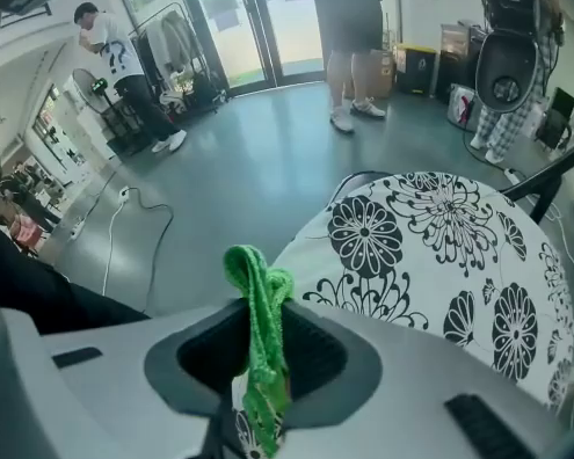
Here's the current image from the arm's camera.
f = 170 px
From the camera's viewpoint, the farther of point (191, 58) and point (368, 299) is point (191, 58).
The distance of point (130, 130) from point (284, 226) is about 115.1 inches.
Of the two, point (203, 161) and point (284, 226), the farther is point (203, 161).
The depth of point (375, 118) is 44.5 inches.
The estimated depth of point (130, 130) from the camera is 69.4 inches.
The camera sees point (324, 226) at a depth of 7.3 inches.
